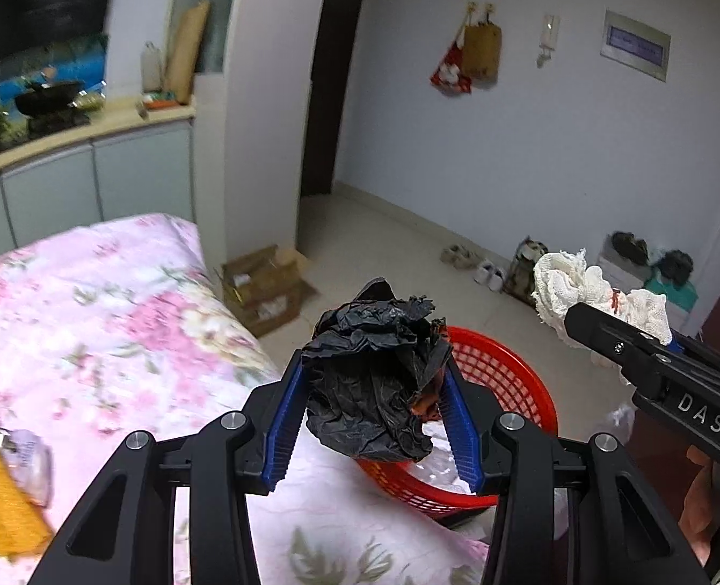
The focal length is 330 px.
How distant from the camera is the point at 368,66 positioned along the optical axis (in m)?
1.902

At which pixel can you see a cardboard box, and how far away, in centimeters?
(262, 286), 109.7 centimeters

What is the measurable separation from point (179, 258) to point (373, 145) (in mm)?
2088

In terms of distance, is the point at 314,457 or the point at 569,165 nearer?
the point at 314,457

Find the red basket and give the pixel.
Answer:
(503, 378)

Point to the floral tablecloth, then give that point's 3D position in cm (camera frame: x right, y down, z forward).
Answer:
[101, 308], at (-26.3, 1.9, 26.2)

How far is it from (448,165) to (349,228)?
0.732 metres

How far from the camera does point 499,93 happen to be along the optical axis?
147.2 cm

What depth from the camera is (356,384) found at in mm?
107

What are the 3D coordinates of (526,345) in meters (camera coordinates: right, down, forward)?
(0.762, 0.248, 1.369)

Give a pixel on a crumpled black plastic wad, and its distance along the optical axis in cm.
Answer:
(372, 378), 10.6 cm

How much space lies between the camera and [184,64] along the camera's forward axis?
83.7cm

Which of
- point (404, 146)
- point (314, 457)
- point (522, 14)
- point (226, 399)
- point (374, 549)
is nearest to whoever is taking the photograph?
point (374, 549)

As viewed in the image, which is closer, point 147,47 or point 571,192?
point 147,47

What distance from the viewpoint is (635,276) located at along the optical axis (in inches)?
46.67

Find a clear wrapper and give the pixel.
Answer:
(28, 463)

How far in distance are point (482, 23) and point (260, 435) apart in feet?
6.837

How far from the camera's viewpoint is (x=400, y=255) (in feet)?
6.101

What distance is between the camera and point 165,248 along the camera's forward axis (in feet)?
1.227

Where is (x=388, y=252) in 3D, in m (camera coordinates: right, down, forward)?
(0.161, -0.225, 1.864)

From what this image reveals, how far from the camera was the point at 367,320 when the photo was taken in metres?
0.106

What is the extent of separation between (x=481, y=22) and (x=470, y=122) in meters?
0.640
